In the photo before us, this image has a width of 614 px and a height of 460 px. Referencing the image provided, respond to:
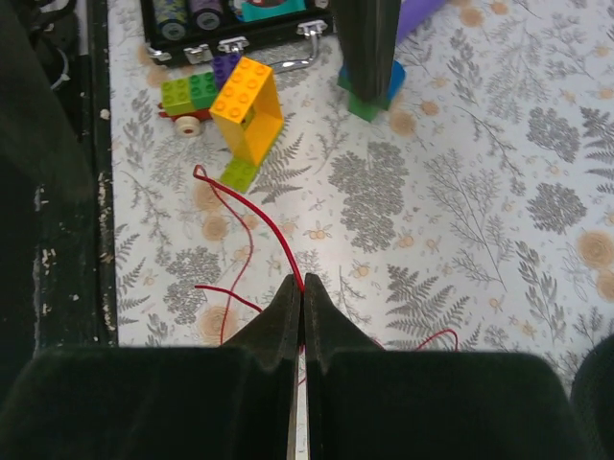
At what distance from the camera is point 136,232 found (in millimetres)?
426

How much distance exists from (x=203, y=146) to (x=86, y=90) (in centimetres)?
18.0

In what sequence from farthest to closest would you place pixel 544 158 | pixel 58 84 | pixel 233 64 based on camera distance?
pixel 58 84
pixel 544 158
pixel 233 64

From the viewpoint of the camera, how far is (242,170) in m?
0.427

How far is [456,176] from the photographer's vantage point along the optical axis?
426 mm

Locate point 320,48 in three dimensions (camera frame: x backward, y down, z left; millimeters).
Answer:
(-473, -235, -17)

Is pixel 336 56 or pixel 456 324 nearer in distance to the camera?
pixel 456 324

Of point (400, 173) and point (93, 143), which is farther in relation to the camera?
point (93, 143)

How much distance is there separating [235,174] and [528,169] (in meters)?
0.332

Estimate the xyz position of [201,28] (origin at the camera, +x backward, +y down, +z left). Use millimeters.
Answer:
(-458, -253, 129)

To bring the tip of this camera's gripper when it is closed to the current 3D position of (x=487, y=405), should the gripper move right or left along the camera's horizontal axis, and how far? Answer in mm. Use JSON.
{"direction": "right", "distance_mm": 16}

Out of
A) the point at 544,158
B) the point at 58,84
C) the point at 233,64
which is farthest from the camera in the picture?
the point at 58,84

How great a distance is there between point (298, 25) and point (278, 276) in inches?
11.57

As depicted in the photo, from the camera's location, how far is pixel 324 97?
0.456 metres

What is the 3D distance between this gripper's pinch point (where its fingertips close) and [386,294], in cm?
26.7

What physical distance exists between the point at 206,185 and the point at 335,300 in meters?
0.197

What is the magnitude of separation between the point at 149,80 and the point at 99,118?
7.9cm

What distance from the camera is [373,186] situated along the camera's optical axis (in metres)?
0.427

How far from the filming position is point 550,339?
1.250ft

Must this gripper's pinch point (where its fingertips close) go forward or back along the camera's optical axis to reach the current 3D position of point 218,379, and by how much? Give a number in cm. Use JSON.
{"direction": "back", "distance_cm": 11.7}

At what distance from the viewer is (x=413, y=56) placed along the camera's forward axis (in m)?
0.465

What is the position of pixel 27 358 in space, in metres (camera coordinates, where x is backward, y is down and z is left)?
(-0.398, 0.133, 0.299)

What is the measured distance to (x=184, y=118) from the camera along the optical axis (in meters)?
0.428

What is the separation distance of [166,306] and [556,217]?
43.7 cm

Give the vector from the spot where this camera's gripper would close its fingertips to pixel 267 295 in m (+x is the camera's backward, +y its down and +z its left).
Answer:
(-0.254, 0.046, 0.042)

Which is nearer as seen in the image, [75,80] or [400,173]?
[400,173]

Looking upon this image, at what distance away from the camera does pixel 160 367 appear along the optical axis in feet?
0.109
